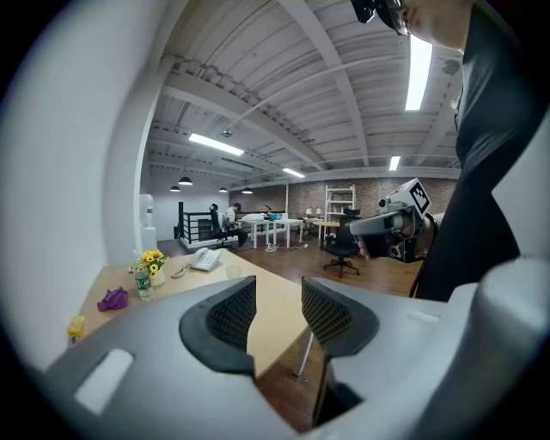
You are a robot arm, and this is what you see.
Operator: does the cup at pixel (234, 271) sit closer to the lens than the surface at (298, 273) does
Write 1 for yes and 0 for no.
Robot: 1
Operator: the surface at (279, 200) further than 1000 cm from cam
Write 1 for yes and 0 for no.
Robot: 0
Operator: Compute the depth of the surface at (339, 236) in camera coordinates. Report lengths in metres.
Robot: 2.291 m.
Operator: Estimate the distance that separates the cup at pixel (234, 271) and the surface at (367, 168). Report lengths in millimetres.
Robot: 4939 mm.
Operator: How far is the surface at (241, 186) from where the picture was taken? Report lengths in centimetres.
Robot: 590.3 cm.
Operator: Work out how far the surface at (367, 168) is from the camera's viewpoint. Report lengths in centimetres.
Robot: 372.8 cm.
